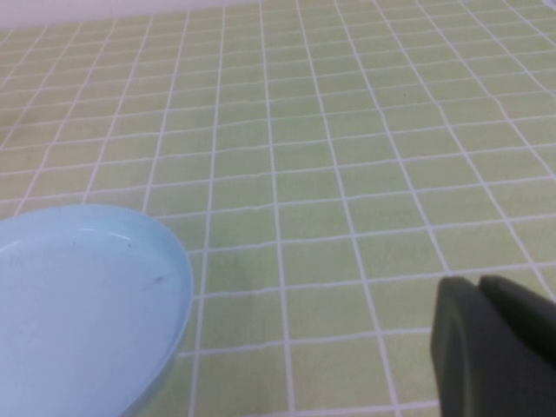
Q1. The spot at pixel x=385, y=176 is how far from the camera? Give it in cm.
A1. 38.6 cm, roughly.

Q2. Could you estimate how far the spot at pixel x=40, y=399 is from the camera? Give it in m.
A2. Roughly 0.268 m from the viewpoint.

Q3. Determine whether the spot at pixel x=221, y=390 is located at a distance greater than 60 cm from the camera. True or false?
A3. False

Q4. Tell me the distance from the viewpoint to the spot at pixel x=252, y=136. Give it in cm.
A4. The camera is 44.3 cm from the spot at pixel x=252, y=136.

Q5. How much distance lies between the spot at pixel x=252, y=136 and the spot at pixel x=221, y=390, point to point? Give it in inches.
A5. roughly 9.3 in

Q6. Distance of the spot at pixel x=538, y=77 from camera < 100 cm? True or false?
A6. True

